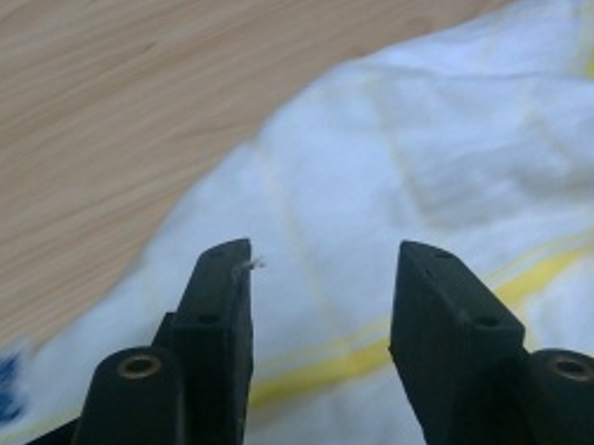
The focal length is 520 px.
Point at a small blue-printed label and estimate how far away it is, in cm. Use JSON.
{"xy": [3, 365], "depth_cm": 15.2}
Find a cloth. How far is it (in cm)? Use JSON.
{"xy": [481, 143], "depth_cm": 17.1}
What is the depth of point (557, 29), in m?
0.21
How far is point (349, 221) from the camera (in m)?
0.17
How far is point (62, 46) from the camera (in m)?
0.23
